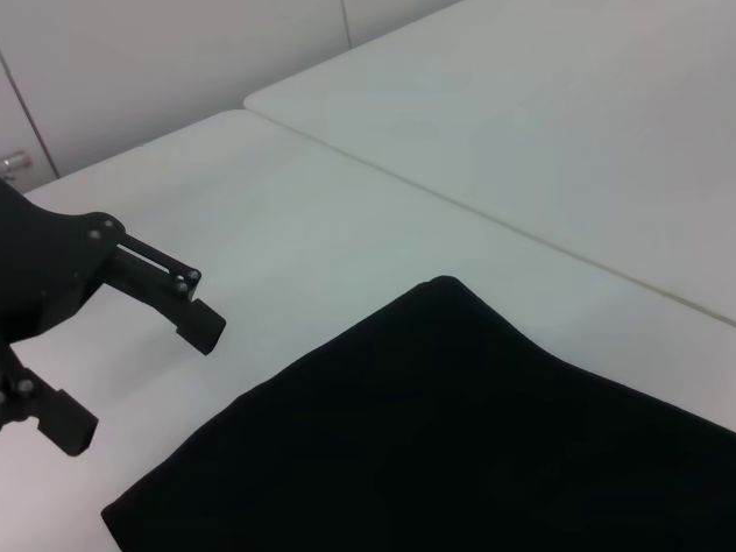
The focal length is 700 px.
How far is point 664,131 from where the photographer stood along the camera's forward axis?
58.2 centimetres

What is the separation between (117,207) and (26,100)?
0.18 meters

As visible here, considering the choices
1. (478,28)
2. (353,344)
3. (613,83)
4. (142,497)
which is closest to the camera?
(142,497)

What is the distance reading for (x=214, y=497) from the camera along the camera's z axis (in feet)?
1.18

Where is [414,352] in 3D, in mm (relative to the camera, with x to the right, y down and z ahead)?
(27, 45, 418)

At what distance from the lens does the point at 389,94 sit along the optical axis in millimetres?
747

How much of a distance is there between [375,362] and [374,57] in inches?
21.05

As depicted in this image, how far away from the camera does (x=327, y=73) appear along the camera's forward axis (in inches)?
32.77

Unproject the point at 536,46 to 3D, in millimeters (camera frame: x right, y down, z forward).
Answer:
(186, -255, 787)

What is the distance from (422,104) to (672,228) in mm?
315

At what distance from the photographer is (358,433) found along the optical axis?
37.4 centimetres

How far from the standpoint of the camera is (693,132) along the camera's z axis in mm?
571

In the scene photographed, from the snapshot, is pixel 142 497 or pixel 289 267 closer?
pixel 142 497

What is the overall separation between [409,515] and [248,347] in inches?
6.53

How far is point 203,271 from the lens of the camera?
0.53 metres

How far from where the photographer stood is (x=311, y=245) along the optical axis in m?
0.53

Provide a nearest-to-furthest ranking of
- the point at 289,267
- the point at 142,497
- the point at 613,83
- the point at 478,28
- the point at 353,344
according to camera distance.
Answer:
the point at 142,497 → the point at 353,344 → the point at 289,267 → the point at 613,83 → the point at 478,28

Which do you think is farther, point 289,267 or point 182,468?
point 289,267

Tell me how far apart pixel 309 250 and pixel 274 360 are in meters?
0.12

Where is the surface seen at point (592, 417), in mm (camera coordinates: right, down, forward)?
(113, 71, 355)

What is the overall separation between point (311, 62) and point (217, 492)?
0.65 metres

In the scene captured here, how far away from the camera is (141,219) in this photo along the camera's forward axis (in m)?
0.62

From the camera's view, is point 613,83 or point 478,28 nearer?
point 613,83
